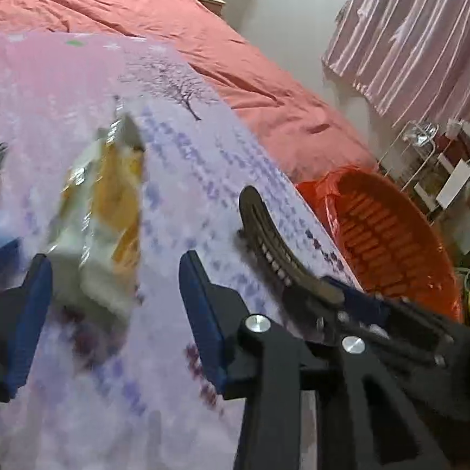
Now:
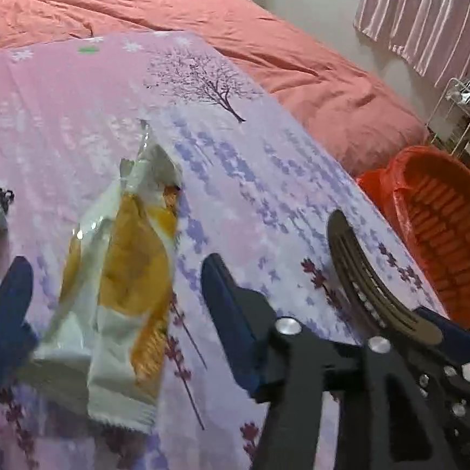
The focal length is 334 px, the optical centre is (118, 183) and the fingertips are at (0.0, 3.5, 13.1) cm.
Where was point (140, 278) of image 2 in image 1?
[119, 201]
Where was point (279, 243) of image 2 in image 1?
[219, 213]
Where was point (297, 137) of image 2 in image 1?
[244, 139]
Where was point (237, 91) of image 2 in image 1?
[197, 96]
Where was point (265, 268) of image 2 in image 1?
[207, 229]
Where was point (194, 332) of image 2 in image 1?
[148, 266]
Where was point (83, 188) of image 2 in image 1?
[64, 150]
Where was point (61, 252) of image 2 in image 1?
[47, 192]
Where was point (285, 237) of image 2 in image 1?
[224, 210]
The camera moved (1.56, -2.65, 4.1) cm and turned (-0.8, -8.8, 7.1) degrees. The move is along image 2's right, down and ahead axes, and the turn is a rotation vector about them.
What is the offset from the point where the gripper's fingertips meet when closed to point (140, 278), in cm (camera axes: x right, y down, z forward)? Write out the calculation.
Same point in image 1: (119, 201)
Lens distortion: small
Corrected for the turn = (119, 201) rotated by (0.8, 8.8, -7.1) degrees = (173, 193)
Parallax in y = 193 - 278 = -85 px
Pixels from centre = 193 - 183 = 10 px
Depth = (focal length · move down - pixels from centre · move ahead) / parallax = (334 · (-2.65) - 10 · 4.1) / (-85) = (-885.1 - 41) / (-85) = -926.1 / (-85) = 10.9 cm
Right of the camera = (x - centre x) · depth / focal length = (140 - 118) · 10.9 / 334 = 0.7 cm
Down from the camera = (y - centre y) · depth / focal length = (278 - 183) · 10.9 / 334 = 3.1 cm
Offset = (right, down, depth) - fingertips = (0.7, 3.1, 10.9) - (0.0, 3.5, 13.1) = (0.7, -0.4, -2.2) cm
Would the fingertips close on that exact spot? yes
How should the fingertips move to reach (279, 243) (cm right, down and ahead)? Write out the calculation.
Same point in image 1: (219, 213)
Lens distortion: too large to triangulate
Depth by eye ≈ 17.0 cm
Right of the camera ≈ 9.0 cm
Down from the camera ≈ 3.4 cm
Offset = (right, down, depth) - fingertips = (9.0, 3.4, 17.0) - (0.0, 3.5, 13.1) = (9.0, -0.1, 3.9) cm
Would the fingertips close on that exact spot? no
